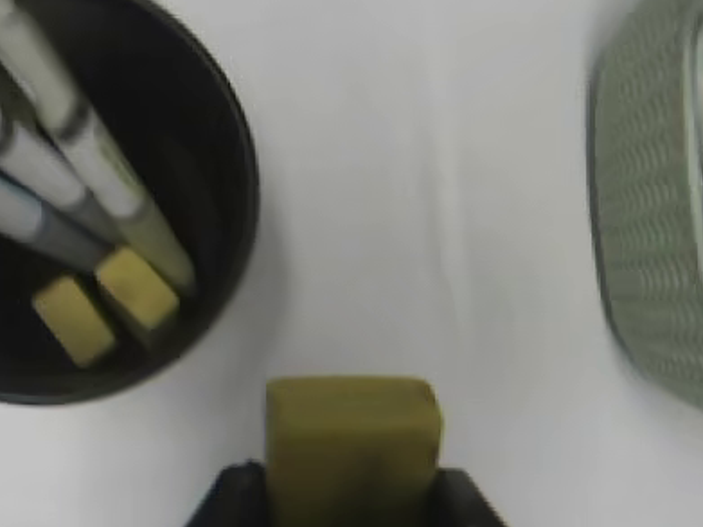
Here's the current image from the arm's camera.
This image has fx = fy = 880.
Identify the one closer to the camera: the olive-yellow eraser seen at <349, 473> or the pens seen at <38, 160>. Answer in a sentence. -> Out of the olive-yellow eraser seen at <349, 473> and the pens seen at <38, 160>, closest to the camera is the olive-yellow eraser.
What's the range from the camera to the spot at pixel <299, 150>, in centimeters? Round it. Answer in a sentence. -> Measured from the camera, the spot at pixel <299, 150> is 28 centimetres away.
Checking: how far is the spot at pixel <110, 105> from my camera right now, in centimeters? Round it. Answer in a sentence. -> The spot at pixel <110, 105> appears at a camera distance of 20 centimetres.
what depth is the spot at pixel <123, 54> at
Measure in centimeters. Round it. Answer in a sentence. -> The distance from the camera to the spot at pixel <123, 54> is 18 centimetres.
Depth reading at the spot at pixel <545, 128>, in centimeters? Round it. Answer in a sentence. -> The camera is separated from the spot at pixel <545, 128> by 30 centimetres.
Who is nearer to the camera, the spot at pixel <349, 54> or the spot at pixel <157, 362>? Answer in a sentence. -> Comparing how far the spot at pixel <349, 54> and the spot at pixel <157, 362> are from the camera, the nearer is the spot at pixel <157, 362>.
Please tell me the depth of the spot at pixel <258, 328> as seen from the camera. Measure in centimeters. Round it. Answer in a sentence. -> Relative to the camera, the spot at pixel <258, 328> sits at a depth of 27 centimetres.
